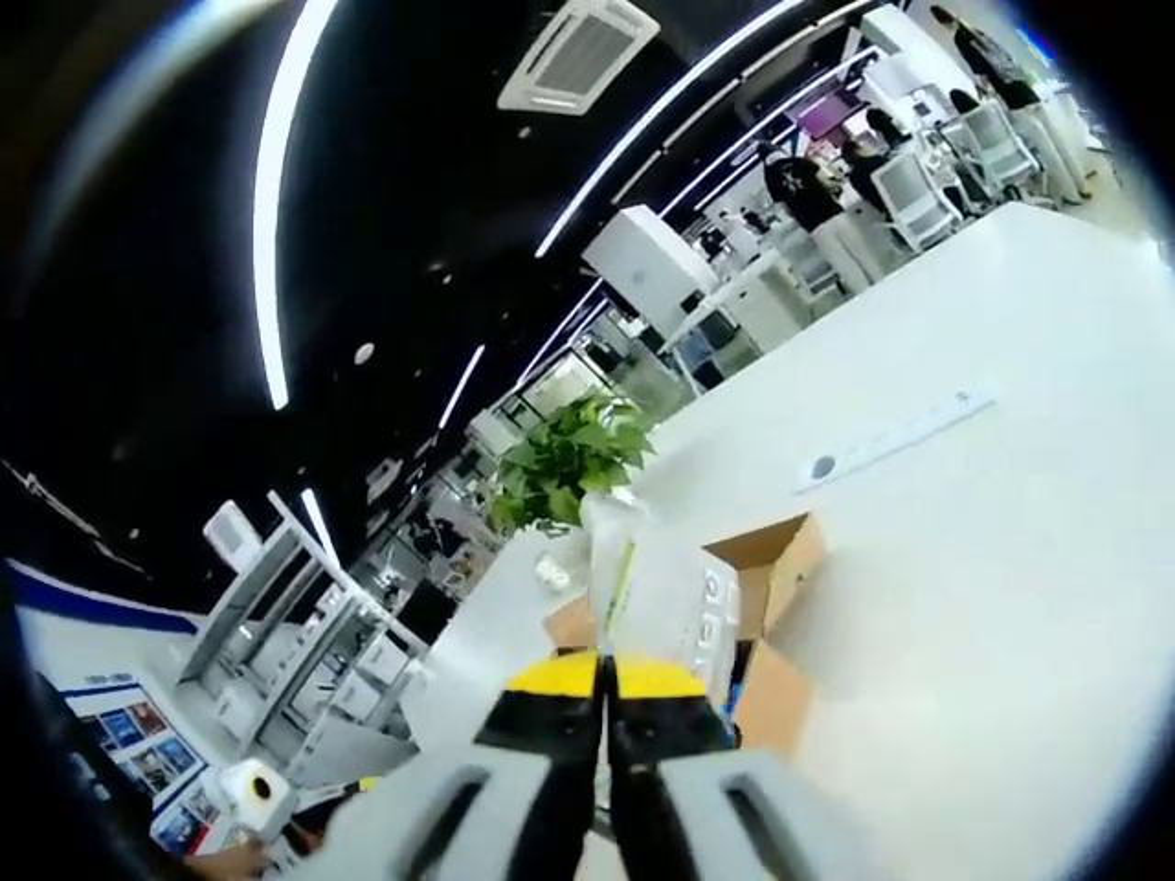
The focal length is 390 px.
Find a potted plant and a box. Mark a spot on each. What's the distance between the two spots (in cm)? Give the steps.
Potted plant: at (577, 454), depth ~ 71.1 cm
Box: at (797, 542), depth ~ 28.3 cm
Gap in the image plane ~ 22.4 cm
Depth gap = 71.1 - 28.3 = 42.8 cm
Total distance = sqrt(gap in the image plane**2 + depth gap**2) = sqrt(22.4**2 + 42.8**2) = 48.3 cm
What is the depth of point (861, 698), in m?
0.199
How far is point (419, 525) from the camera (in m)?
6.029
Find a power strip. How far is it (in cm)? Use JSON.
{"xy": [830, 467], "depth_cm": 43.4}
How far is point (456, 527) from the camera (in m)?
6.098
